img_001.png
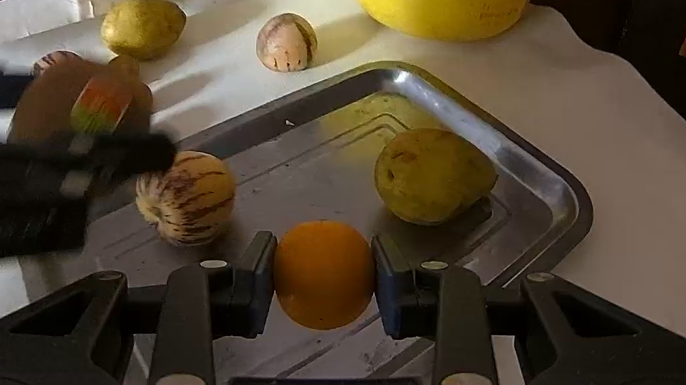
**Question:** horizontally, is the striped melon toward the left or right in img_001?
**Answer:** Left

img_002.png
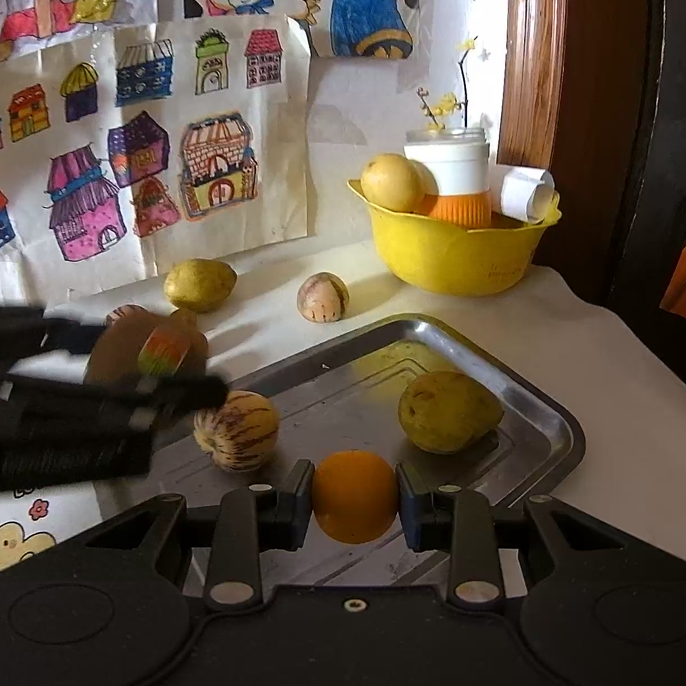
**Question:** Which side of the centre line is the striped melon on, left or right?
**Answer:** Left

